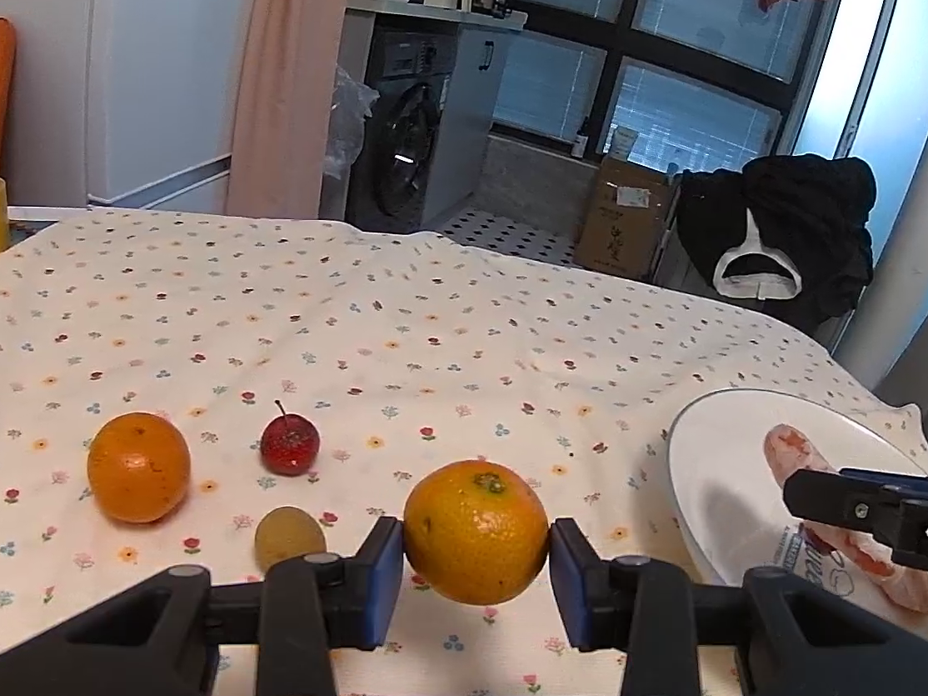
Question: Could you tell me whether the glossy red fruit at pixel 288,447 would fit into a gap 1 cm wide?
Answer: no

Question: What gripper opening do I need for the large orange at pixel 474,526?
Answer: 3.5 cm

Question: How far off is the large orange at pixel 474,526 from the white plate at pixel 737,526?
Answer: 19.0 cm

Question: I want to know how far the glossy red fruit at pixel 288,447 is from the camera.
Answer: 24.8 cm

